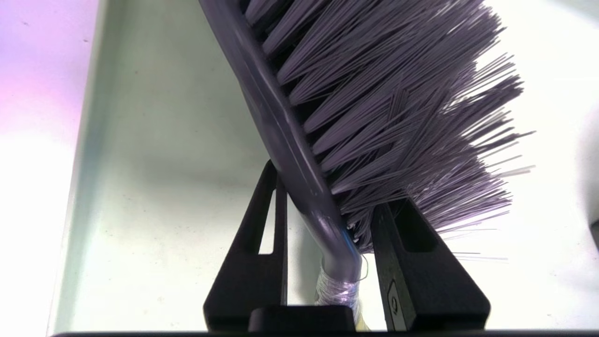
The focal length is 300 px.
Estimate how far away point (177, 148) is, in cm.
13.2
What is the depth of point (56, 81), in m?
0.12
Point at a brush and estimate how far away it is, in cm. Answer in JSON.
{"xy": [375, 99], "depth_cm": 12.5}
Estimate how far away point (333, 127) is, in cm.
13.0
